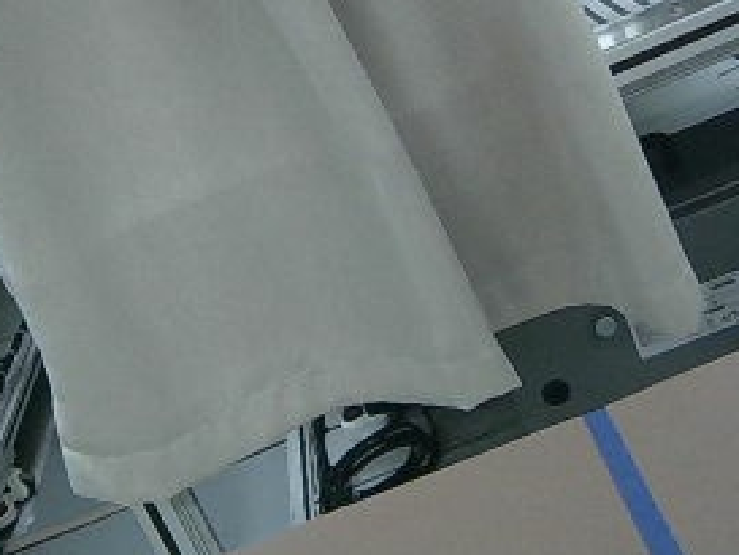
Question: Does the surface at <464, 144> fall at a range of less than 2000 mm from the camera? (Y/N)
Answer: Y.

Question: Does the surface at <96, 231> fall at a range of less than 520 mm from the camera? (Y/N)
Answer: N.

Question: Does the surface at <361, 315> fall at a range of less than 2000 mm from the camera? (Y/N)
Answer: Y.

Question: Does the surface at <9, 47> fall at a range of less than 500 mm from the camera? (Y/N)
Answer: N.

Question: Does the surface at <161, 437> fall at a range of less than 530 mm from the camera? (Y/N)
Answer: N.

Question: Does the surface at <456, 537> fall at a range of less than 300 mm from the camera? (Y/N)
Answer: N.

